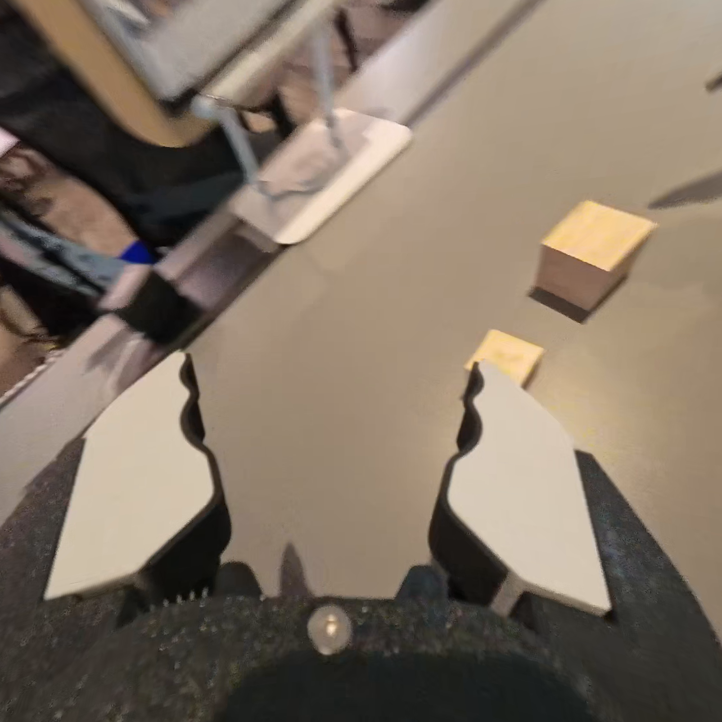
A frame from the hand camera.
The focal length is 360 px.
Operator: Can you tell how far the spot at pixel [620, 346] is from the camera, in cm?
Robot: about 29 cm
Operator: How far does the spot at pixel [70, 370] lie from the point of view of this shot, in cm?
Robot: about 47 cm
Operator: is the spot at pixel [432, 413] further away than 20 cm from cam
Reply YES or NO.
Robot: YES
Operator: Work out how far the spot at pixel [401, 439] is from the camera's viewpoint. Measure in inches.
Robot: about 12 in
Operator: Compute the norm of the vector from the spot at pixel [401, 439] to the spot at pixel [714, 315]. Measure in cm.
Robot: about 24 cm
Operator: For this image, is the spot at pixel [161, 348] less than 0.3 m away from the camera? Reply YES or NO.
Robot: NO
